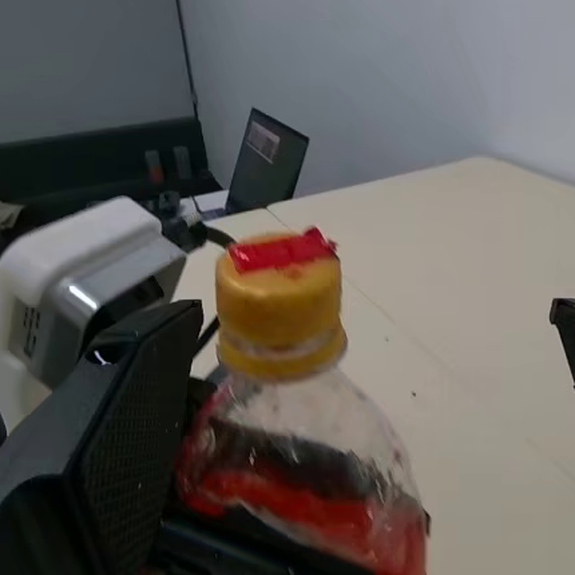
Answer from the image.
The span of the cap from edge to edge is 1 inch.
